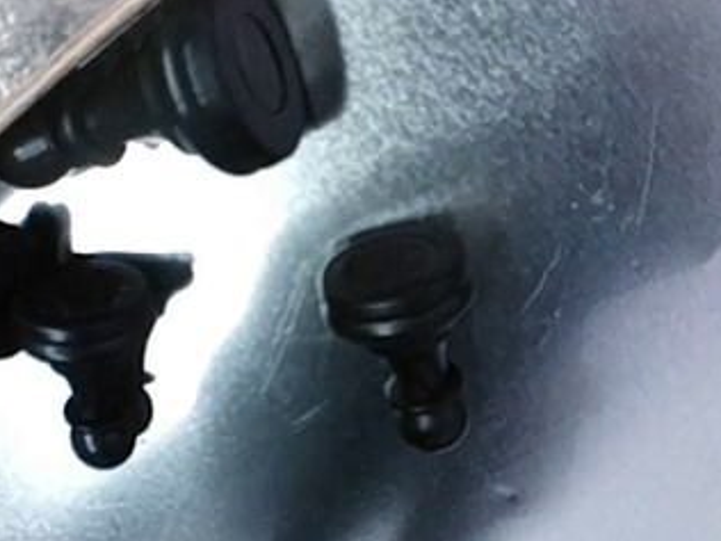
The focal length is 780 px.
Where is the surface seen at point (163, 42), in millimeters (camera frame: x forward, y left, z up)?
(64, 17, 20)

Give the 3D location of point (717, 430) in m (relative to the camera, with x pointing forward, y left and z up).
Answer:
(0.092, -0.046, -0.020)

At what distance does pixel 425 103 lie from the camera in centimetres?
8.2

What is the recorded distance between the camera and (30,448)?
3.76 inches

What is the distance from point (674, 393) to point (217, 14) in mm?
68

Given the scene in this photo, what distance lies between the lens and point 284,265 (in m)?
0.088

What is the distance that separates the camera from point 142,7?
6.6 centimetres

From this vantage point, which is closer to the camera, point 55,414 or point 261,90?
point 261,90

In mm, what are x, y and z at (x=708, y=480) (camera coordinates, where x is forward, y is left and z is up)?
(95, -47, -27)

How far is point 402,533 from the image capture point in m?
0.098

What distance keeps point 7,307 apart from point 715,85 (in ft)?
0.266

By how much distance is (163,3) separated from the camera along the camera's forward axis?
0.216ft

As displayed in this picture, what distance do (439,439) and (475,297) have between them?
0.054 ft

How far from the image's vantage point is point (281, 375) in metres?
0.092

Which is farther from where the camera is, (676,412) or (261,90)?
(676,412)

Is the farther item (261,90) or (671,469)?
(671,469)

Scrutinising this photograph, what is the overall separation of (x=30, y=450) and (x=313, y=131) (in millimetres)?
56

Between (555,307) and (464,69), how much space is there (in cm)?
2.9

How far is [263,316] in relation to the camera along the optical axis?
0.294ft

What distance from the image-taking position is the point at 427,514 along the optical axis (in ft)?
0.318

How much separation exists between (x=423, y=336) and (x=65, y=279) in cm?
3.9
